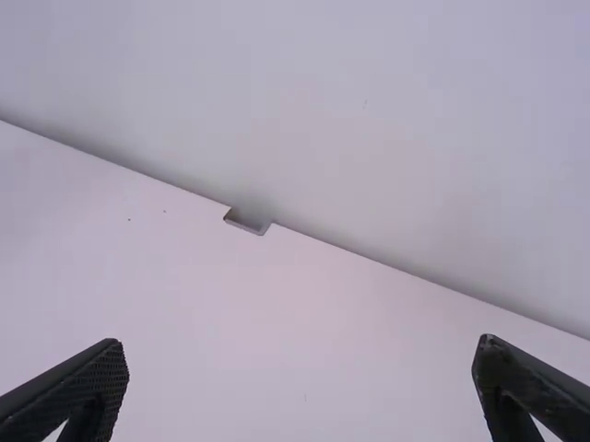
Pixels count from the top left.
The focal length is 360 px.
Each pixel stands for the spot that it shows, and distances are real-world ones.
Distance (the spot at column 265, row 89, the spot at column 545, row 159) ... 12 inches
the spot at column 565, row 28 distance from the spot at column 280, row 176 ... 13 inches
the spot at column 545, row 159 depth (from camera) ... 14 inches
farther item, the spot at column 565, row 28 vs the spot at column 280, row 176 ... the spot at column 280, row 176
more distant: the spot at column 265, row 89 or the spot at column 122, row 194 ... the spot at column 122, row 194
